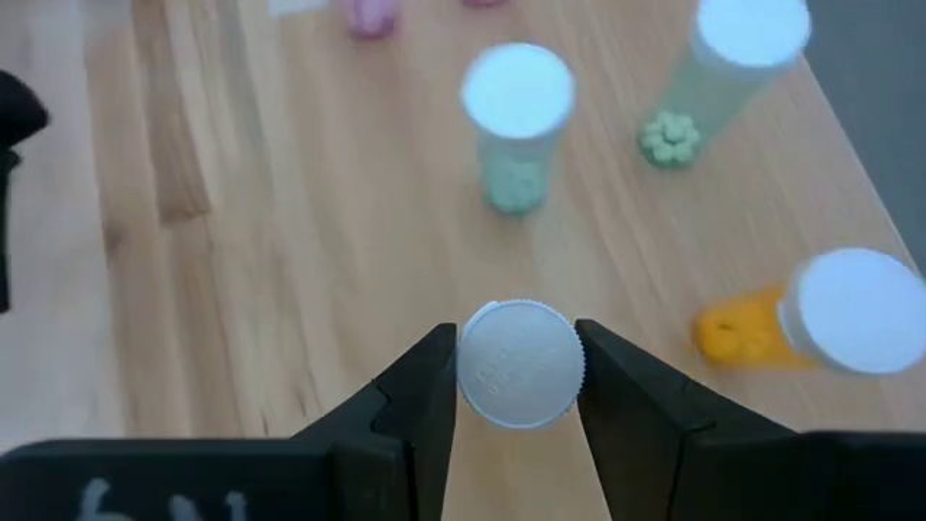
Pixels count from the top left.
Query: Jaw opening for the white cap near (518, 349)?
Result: Close to 1 in.
